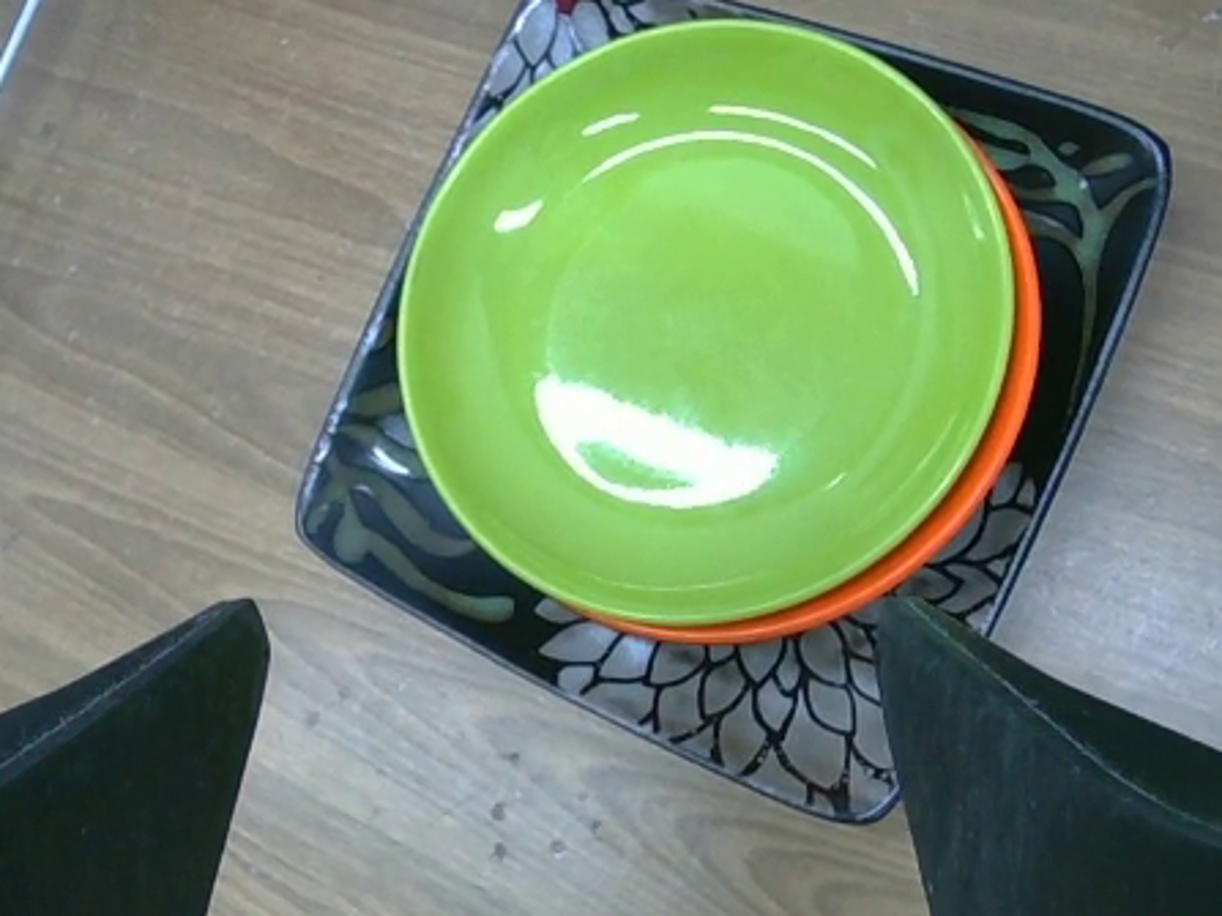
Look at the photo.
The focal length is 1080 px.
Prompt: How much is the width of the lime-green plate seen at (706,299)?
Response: 149 millimetres

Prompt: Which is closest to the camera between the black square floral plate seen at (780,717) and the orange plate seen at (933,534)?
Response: The orange plate

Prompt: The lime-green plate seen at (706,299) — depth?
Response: 270 millimetres

